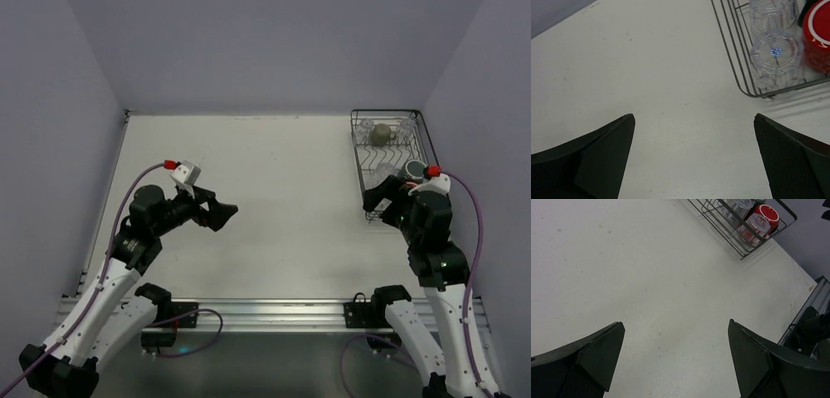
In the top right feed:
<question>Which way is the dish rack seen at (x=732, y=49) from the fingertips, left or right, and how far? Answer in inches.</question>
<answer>right by 3.1</answer>
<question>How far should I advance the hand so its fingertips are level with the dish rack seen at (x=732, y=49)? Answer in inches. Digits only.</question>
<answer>9.7</answer>
